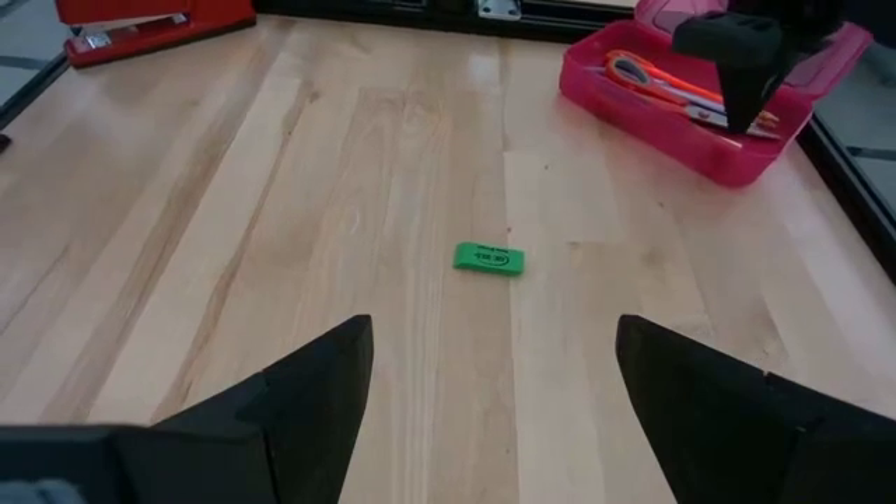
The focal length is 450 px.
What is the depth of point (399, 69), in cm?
47.2
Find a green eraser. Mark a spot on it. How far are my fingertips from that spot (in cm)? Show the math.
Where the fingertips would meet: pixel (494, 331), depth ≈ 10.9 cm
Green eraser: pixel (480, 258), depth ≈ 32.2 cm
Forward = object depth - fingertip depth = 32.2 - 10.9 = 21.3 cm
Right of the fingertips ≈ 1.1 cm
Down from the fingertips ≈ -1.6 cm
Straight-line distance = sqrt(forward^2 + right^2 + down^2) = sqrt(21.3^2 + 1.1^2 + (-1.6)^2) = 21.4 cm
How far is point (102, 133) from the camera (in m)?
0.378
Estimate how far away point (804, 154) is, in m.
0.439
